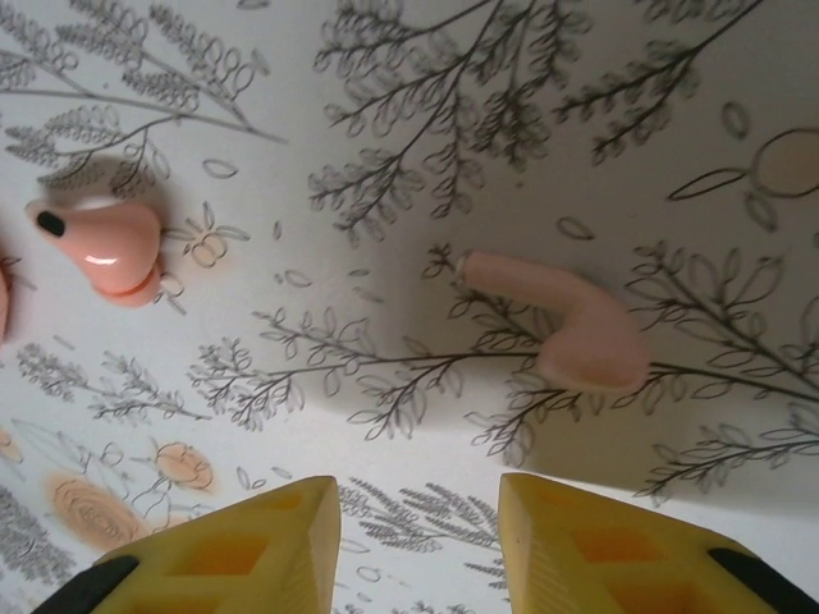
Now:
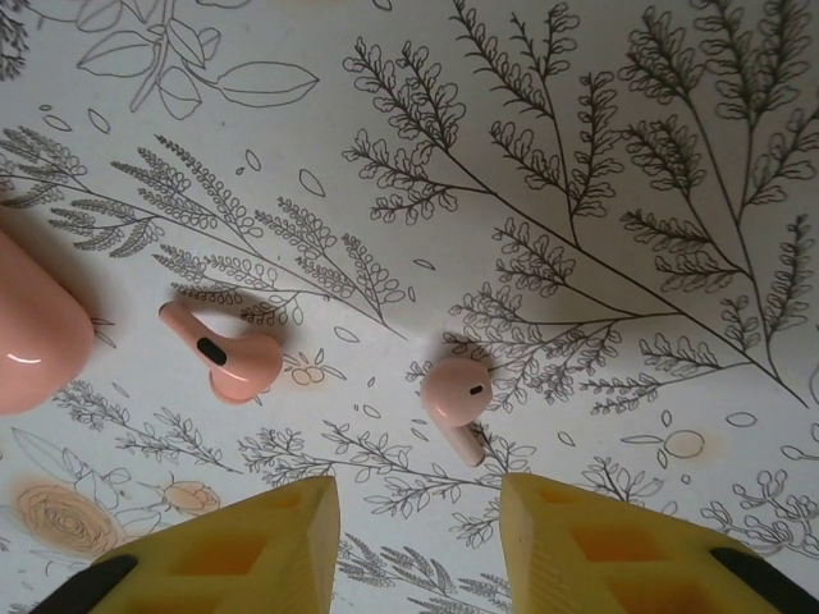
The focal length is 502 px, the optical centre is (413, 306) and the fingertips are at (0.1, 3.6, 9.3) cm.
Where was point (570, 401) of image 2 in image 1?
[549, 152]
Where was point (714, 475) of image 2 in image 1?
out of view
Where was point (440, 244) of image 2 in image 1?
out of view
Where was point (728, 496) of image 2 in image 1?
out of view
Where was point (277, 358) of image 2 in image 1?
[147, 225]
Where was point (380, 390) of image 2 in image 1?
[292, 240]
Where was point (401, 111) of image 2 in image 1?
out of view
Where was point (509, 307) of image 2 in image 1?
[389, 16]
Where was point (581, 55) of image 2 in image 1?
out of view
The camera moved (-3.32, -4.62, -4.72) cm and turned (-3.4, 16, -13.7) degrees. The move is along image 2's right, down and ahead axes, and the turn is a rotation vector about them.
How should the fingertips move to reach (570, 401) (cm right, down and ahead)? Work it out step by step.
Same point in image 1: (549, 152)
Lens distortion: small
With the camera's turn undone = (549, 152) rotated by (3.4, -16, 13.7) degrees = (443, 146)
Shift in y = 146 - 401 = -255 px
Pixels from centre = 146 - 306 = -160 px
Depth = (focal length * move down - pixels from centre * move ahead) / shift = (502 * (-4.62) - (-160) * (-4.72)) / (-255) = (-2319.24 - 755.2) / (-255) = -3074.44 / (-255) = 12.1 cm
Right of the camera = (x - centre x) * depth / focal length = (570 - 413) * 12.1 / 502 = 3.8 cm
Down from the camera = (y - centre y) * depth / focal length = (401 - 306) * 12.1 / 502 = 2.3 cm
From the fingertips = (right, down, depth) - fingertips = (3.8, 2.3, 12.1) - (0.1, 3.6, 9.3) = (3.7, -1.3, 2.8) cm
Would closing now pinch that exact spot? no
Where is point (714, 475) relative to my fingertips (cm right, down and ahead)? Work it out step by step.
Same point in image 1: out of view, so can't triangulate
Depth ~ 12.4 cm
Right of the camera ~ 7.6 cm
Down from the camera ~ 4.2 cm
From the fingertips = (right, down, depth) - fingertips = (7.6, 4.2, 12.4) - (0.1, 3.6, 9.3) = (7.5, 0.6, 3.1) cm
Would closing now pinch that exact spot? no
